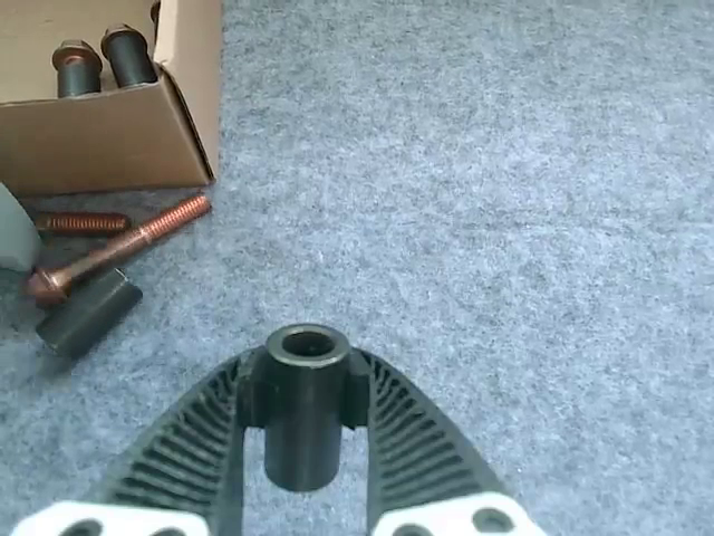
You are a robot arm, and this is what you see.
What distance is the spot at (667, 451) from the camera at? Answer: 17.3 cm
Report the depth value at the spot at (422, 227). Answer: 20.9 cm
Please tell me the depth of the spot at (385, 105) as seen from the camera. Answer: 23.0 cm
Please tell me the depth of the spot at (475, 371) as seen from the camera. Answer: 18.6 cm
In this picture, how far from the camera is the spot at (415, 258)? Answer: 20.4 cm
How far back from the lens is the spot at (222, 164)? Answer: 22.0 cm
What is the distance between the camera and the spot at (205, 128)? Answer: 19.6 cm
